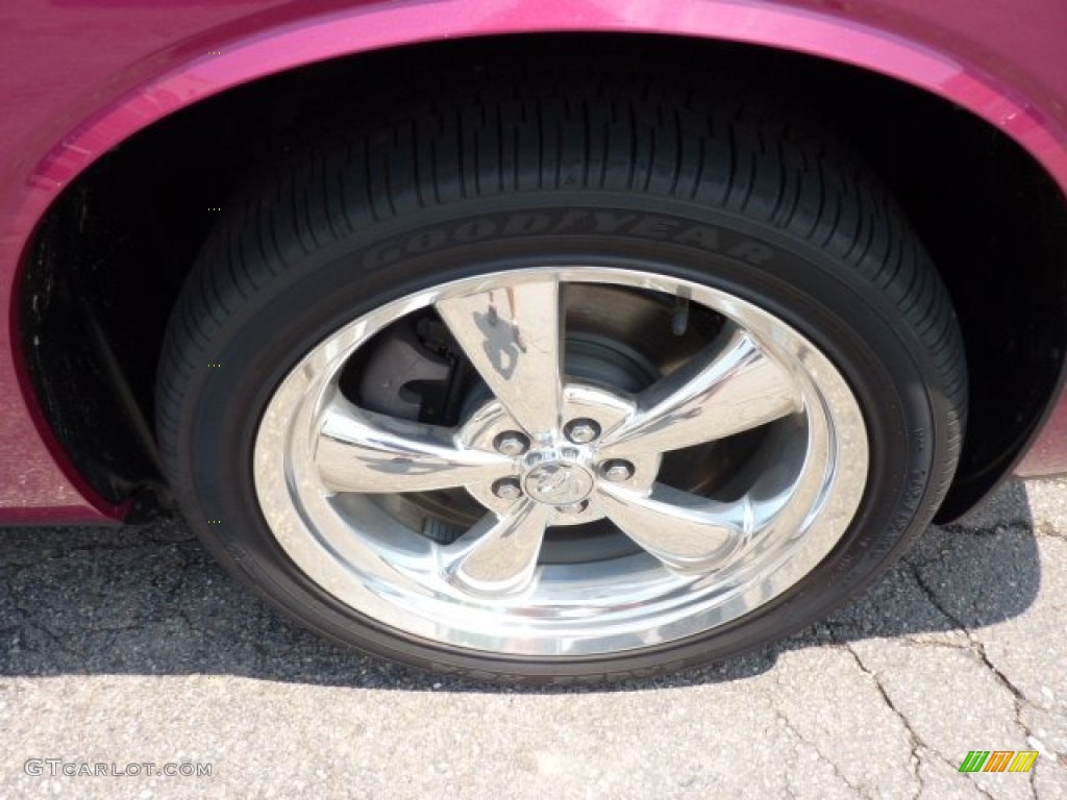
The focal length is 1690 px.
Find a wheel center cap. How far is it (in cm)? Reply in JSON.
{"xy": [556, 478], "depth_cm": 155.6}
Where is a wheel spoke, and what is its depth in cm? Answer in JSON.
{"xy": [710, 400], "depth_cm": 150.6}
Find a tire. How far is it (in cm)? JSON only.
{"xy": [561, 382], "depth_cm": 147.8}
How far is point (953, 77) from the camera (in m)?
1.246
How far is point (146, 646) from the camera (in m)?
1.713
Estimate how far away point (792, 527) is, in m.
1.576
